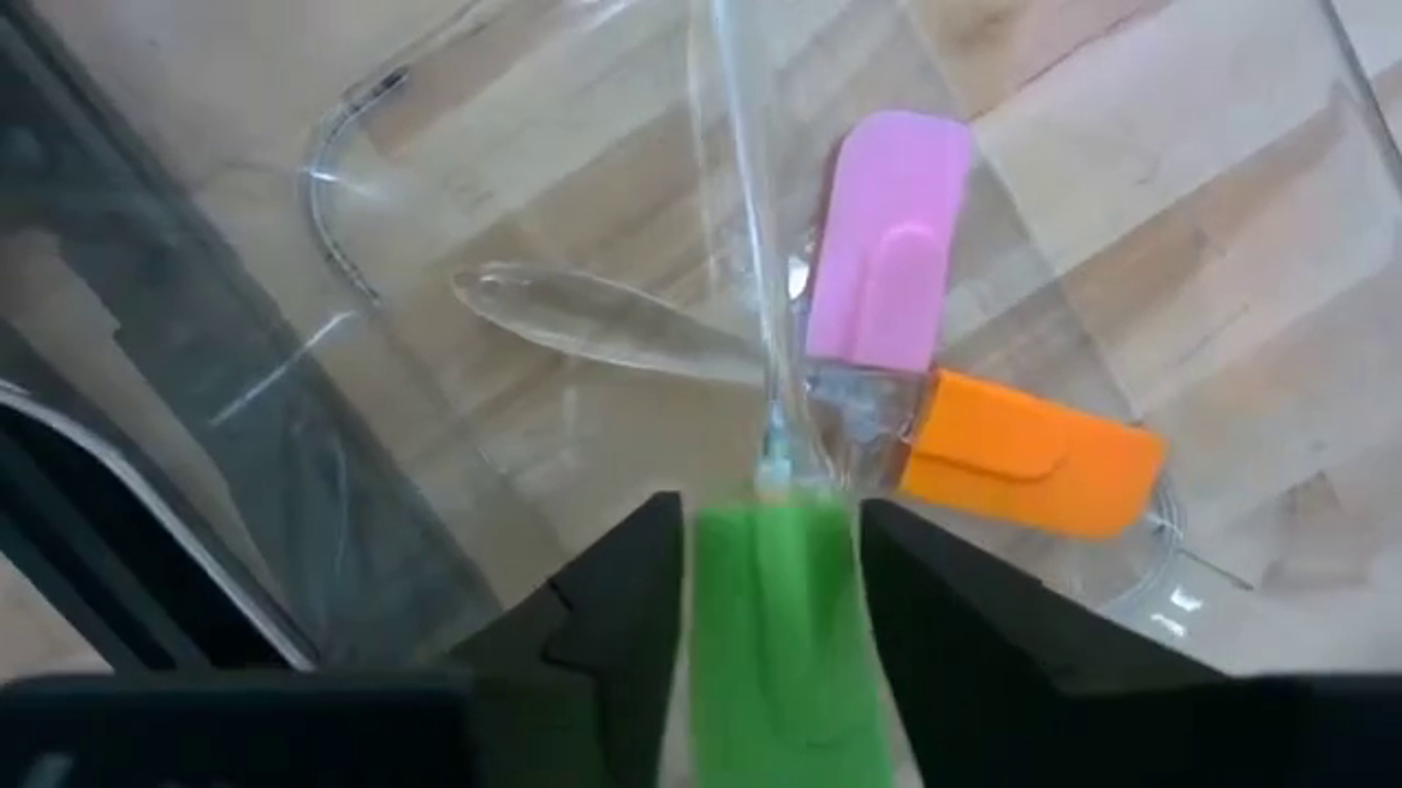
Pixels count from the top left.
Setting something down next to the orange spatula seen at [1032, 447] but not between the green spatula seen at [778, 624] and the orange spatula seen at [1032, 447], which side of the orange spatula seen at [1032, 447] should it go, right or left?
right
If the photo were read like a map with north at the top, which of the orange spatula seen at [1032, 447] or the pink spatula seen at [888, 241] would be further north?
the pink spatula
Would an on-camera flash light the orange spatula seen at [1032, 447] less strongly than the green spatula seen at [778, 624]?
yes
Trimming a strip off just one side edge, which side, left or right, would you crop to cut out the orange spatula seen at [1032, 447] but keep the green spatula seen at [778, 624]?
right
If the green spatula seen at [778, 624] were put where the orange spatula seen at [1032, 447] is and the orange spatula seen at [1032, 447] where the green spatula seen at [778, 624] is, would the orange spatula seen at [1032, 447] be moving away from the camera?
no
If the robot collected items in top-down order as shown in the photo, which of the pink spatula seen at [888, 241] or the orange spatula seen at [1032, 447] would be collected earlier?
the pink spatula
